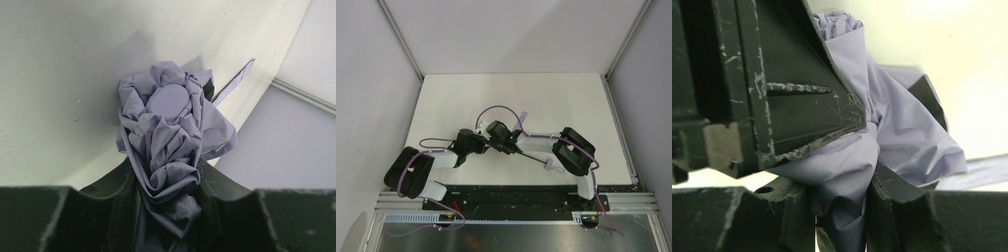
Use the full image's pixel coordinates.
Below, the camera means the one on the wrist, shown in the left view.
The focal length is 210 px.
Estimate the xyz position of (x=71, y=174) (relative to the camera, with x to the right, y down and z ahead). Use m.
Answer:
(-0.053, 0.028, 0.111)

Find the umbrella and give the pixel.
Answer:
[168, 121]

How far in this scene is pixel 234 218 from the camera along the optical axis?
0.151 ft

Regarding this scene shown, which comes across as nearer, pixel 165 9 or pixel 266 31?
pixel 165 9

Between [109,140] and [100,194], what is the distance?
2.31 inches

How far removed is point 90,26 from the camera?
7.5 centimetres

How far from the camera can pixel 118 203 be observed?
2.24 inches

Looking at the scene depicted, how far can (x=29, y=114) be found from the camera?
75mm

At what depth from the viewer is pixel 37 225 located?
3.0 centimetres

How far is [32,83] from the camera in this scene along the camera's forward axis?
0.069 metres

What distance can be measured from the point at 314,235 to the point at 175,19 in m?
0.111

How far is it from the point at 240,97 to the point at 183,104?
34.1 cm

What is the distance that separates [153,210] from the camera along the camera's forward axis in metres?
0.092

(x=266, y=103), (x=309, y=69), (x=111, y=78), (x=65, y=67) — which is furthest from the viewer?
(x=266, y=103)

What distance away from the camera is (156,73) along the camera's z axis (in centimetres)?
11.3

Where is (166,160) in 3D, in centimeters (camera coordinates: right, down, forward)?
(-0.1, 1.7, 9.5)

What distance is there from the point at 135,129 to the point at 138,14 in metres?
0.052

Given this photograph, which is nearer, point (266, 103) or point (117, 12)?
point (117, 12)
